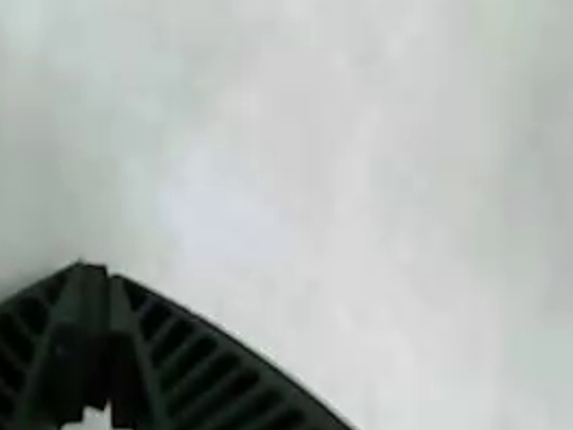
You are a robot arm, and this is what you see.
Is the gap between the camera and the point at x=285, y=383 smaller than 2 inches? (yes/no) No
Given the point at x=428, y=174 and the point at x=255, y=402, return the one farther from the camera. The point at x=428, y=174
Where along the depth axis is the point at x=467, y=179, counting from the camera, in inches? No need to be exact. 5 inches
Work out how far the point at x=276, y=270 is from the point at x=255, y=402. Answer in inches. No need to be exact. 1 inch
How far off is the point at x=172, y=137 from whoever took this picture, in inches? No need to be exact. 5 inches
